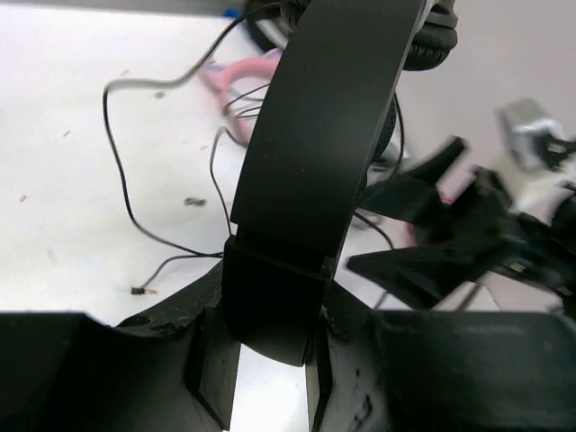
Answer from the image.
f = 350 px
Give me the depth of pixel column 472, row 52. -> About 684 mm.
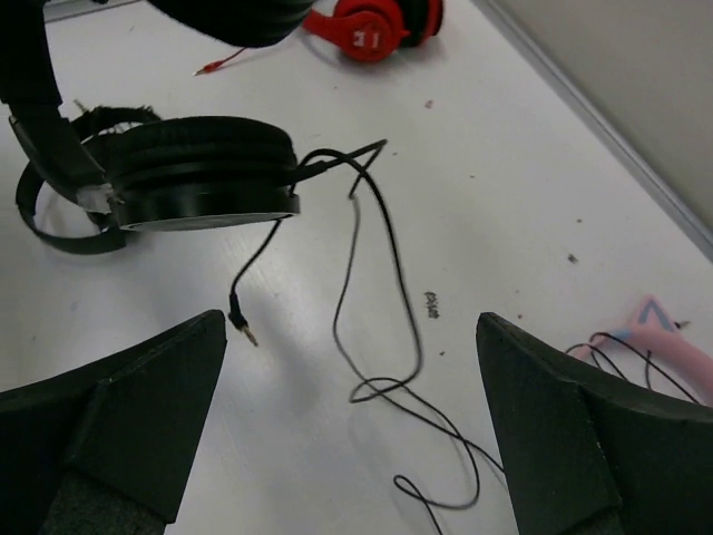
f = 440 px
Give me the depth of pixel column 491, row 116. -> About 548 mm.
